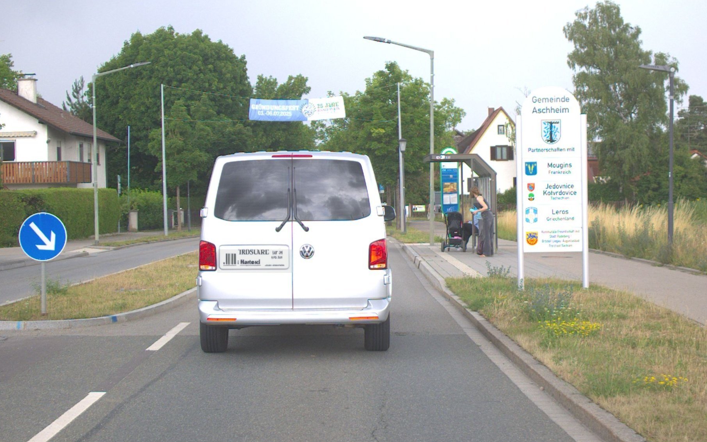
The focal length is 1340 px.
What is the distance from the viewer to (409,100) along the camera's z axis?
216 feet

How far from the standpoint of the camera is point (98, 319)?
16171mm

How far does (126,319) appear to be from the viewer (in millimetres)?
16334

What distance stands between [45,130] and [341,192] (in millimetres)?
65502

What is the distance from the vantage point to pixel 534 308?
1550 cm

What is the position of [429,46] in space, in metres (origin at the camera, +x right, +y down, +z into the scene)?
(2.33, -5.32, 41.25)

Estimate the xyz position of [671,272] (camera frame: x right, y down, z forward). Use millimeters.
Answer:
(6004, 960, 25314)

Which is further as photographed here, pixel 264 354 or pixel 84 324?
pixel 84 324

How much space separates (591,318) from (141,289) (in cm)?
910

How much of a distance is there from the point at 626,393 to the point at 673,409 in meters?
0.70

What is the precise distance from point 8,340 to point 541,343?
18.9ft

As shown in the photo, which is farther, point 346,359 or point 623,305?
point 623,305

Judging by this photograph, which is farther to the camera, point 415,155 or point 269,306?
point 415,155

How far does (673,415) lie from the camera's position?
8521 millimetres

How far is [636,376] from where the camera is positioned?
33.7 feet

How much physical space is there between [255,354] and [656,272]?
1445 centimetres

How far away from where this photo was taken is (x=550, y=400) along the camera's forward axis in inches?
400

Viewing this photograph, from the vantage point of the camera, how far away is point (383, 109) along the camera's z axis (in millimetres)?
66152

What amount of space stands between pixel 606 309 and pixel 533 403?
575 cm

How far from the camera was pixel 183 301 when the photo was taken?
18484 mm

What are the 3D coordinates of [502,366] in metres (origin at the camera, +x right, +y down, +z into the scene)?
(1.34, 1.30, 12.11)

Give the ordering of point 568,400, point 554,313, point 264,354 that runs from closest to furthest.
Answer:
point 568,400
point 264,354
point 554,313

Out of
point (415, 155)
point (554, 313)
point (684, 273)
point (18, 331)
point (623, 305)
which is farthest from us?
point (415, 155)
